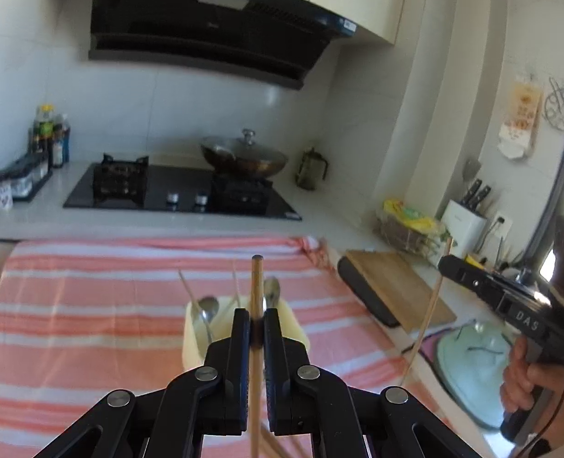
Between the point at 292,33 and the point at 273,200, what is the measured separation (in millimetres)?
663

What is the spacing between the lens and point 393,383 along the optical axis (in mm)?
490

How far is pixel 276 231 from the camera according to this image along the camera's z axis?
84.2 centimetres

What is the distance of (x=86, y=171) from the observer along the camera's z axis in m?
0.86

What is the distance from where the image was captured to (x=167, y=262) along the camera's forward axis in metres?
0.64

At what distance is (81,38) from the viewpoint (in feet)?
2.39

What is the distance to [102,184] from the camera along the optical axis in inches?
29.98

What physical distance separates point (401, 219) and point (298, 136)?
66.0cm

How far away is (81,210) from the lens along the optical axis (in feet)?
2.08

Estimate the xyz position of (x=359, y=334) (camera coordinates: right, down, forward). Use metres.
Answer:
(0.182, 0.237, 0.602)

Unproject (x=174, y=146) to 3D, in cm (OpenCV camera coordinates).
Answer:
(-45.8, -36.7, 113.9)

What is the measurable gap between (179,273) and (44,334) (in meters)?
0.33

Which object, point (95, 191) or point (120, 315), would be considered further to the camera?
point (95, 191)

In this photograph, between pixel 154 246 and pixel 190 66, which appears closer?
pixel 154 246

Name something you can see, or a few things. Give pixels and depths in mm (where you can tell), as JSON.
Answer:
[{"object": "pink-and-white striped cloth", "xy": [86, 308], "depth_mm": 434}, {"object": "long wooden chopstick", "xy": [256, 368]}, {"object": "cream plastic utensil holder", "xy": [194, 336], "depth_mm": 344}]

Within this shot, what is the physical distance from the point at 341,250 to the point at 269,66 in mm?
788

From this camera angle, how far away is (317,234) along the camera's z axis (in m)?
0.91

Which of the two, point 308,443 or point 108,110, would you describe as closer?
point 308,443
